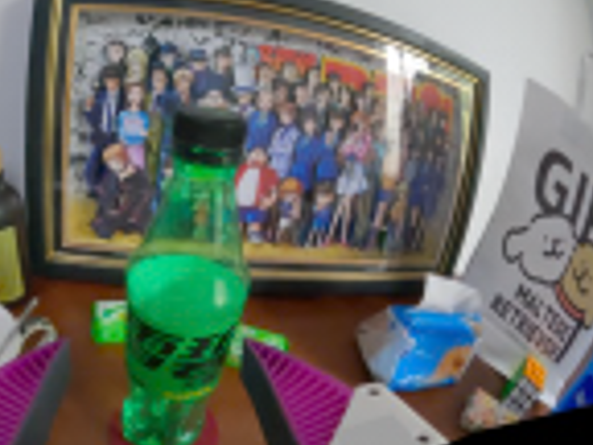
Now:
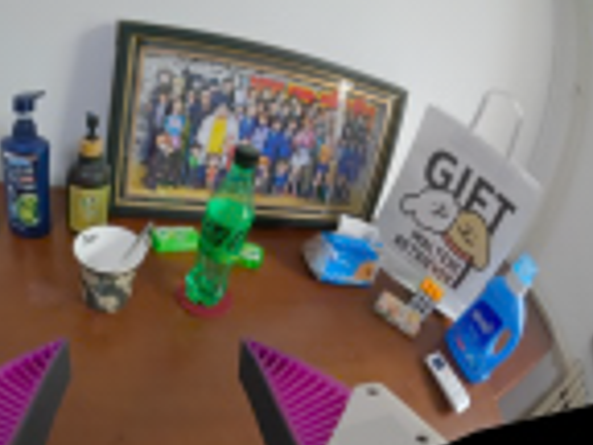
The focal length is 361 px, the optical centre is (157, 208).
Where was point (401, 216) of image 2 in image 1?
[504, 265]
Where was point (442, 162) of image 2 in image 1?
[555, 170]
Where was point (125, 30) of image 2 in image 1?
out of view
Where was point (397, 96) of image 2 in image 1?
[478, 80]
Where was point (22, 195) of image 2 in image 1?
out of view
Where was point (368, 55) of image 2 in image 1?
[430, 26]
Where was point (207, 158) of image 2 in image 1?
hidden
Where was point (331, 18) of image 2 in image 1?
out of view
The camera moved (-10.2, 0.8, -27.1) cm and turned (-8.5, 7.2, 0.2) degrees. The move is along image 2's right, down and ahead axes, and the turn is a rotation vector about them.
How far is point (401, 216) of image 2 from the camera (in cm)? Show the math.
In image 1: (504, 265)
Lens distortion: too large to triangulate
Estimated depth ≈ 60.5 cm
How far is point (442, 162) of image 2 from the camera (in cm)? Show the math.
In image 1: (555, 170)
Lens distortion: too large to triangulate
Estimated depth ≈ 51.3 cm
